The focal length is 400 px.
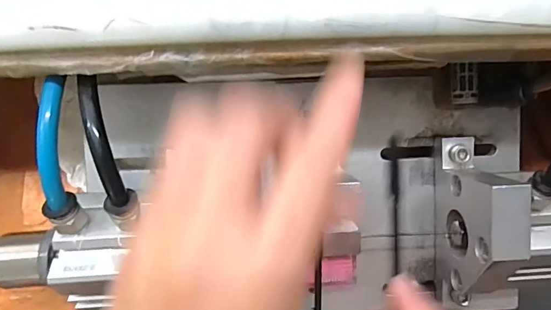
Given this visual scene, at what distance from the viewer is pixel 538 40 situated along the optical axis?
16.7cm

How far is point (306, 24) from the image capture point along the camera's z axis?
159mm

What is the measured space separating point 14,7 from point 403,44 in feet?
0.526

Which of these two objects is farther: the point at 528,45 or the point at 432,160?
the point at 432,160

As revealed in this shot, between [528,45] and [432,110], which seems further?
[432,110]

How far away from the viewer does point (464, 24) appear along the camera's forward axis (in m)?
0.159

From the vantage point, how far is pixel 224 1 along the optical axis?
0.532ft

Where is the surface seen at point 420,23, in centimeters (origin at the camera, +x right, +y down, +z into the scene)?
(5.9, -5.4, 15.9)

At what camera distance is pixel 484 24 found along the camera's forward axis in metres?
0.158

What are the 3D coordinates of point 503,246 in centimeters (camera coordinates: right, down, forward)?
(11.2, 4.5, 19.4)

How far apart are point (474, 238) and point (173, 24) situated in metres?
0.182

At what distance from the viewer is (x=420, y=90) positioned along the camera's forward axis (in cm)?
25.0

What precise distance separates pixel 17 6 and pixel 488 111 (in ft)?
0.852

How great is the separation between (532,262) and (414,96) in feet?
0.374

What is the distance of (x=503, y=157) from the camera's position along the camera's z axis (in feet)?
0.837

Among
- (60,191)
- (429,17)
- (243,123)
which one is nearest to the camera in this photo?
(243,123)

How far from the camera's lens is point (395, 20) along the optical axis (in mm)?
159

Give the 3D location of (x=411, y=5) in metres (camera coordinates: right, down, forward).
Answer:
(0.055, -0.061, 0.158)

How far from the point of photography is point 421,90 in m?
0.250

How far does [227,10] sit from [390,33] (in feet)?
0.219

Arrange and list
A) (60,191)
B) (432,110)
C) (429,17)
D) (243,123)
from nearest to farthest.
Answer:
(243,123) < (429,17) < (60,191) < (432,110)

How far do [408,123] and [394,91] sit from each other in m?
0.023

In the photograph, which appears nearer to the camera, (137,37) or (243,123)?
(243,123)
